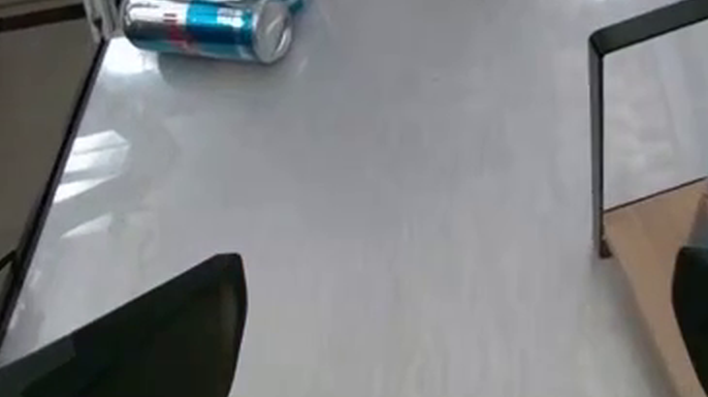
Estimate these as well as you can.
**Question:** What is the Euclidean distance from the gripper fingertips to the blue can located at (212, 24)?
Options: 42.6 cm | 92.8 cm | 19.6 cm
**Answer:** 42.6 cm

